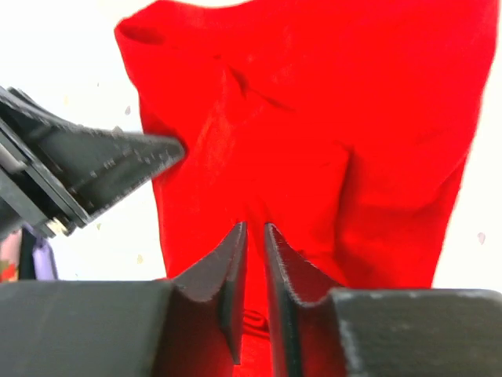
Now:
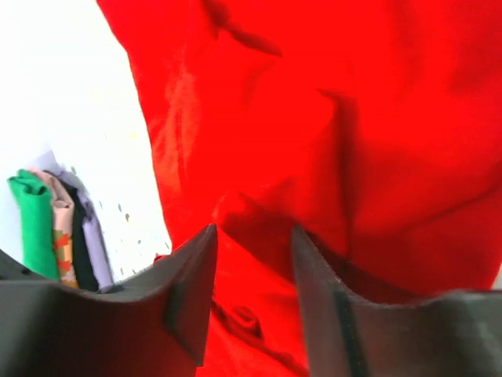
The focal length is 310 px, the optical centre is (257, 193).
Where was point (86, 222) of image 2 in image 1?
[37, 249]
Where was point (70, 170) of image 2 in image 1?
hidden
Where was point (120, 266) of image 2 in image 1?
hidden
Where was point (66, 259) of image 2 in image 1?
hidden
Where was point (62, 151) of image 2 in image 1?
hidden
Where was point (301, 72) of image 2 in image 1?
[317, 23]
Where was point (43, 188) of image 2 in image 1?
out of view
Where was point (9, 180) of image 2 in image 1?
out of view
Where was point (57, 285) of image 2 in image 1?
on the gripper
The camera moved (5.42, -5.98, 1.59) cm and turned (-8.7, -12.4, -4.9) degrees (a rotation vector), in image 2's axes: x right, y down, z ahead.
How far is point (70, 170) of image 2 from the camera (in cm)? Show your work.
In image 1: hidden, so can't triangulate
Depth by eye ≈ 53.6 cm
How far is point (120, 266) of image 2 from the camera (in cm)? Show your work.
In image 1: hidden, so can't triangulate
Depth by eye ≈ 47.9 cm
